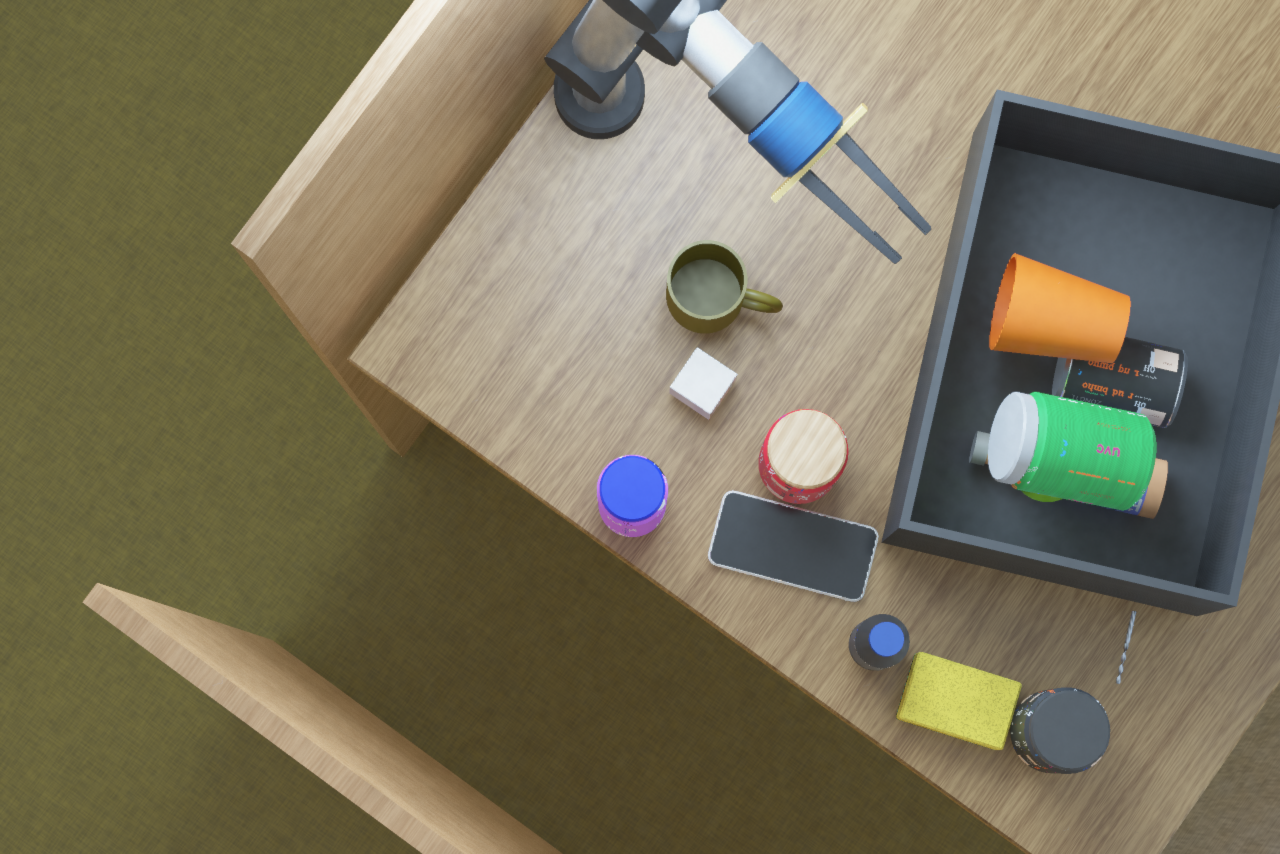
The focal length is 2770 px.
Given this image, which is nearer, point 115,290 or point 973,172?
point 973,172

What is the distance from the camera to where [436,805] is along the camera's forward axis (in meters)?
2.611

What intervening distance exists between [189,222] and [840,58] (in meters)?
1.152

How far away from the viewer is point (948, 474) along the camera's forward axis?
2579mm

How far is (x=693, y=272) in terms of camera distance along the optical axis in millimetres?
2600

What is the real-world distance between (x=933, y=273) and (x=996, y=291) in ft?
0.201

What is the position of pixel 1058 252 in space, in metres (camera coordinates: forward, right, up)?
(2.604, 0.394, 0.164)

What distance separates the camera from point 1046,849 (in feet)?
8.338

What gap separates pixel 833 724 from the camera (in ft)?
11.216

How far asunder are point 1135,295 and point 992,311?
0.445 ft

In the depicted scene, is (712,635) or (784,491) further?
(712,635)

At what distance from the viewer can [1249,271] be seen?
2.603 meters

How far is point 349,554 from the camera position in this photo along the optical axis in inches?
135.48

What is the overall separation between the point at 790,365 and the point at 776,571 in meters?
0.195

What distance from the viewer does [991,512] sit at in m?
2.575

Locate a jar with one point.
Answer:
[632,495]

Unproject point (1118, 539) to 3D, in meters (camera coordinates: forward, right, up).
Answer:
(2.572, 0.445, -0.105)

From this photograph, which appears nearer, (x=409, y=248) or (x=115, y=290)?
(x=409, y=248)
